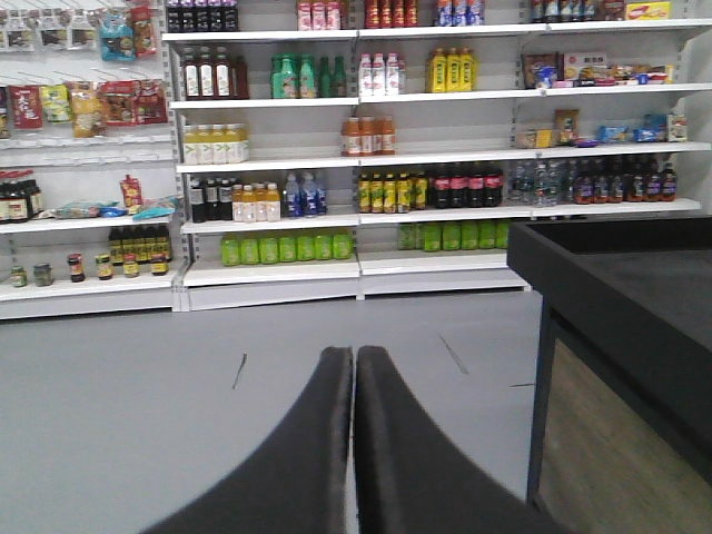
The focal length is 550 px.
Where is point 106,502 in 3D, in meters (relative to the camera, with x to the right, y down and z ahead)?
(-0.642, 0.659, 1.461)

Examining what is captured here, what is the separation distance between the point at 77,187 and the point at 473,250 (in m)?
2.152

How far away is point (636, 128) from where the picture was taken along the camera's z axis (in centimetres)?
304.7

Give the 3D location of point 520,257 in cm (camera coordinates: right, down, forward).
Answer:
(35.3, 1.3, 115.5)

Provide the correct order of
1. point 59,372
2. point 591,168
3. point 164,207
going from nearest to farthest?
point 59,372
point 164,207
point 591,168

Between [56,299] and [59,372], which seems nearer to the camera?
[59,372]

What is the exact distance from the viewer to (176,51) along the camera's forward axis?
8.654 feet

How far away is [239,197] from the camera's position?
2727mm

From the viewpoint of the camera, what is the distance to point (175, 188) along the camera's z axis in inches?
117.72

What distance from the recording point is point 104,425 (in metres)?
1.808

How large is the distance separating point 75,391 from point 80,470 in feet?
1.675

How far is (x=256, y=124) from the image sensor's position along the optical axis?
2902 millimetres

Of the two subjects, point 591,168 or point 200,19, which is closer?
point 200,19

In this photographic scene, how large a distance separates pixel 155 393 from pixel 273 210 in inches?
42.35

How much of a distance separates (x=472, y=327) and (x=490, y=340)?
0.500 ft

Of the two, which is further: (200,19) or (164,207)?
(164,207)

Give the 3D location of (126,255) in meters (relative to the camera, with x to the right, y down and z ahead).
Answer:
(-1.145, 0.020, 2.821)

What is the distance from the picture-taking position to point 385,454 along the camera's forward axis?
0.077m

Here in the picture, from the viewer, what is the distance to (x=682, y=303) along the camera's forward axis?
90.7 centimetres

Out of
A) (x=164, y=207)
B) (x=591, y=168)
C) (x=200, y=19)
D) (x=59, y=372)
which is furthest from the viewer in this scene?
(x=591, y=168)

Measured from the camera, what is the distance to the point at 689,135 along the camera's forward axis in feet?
10.209

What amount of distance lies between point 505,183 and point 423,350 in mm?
1307

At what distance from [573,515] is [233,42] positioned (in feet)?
8.084
